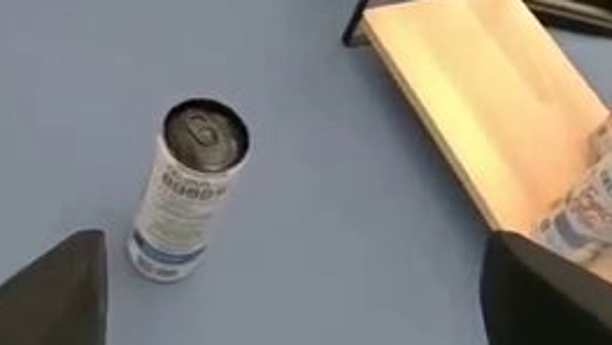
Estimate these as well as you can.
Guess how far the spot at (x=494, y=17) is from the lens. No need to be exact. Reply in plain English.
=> I'd say 780 mm.
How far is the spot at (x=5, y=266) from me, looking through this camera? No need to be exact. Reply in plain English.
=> Somewhere near 521 mm.
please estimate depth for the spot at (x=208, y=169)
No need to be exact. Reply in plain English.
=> Somewhere near 444 mm.
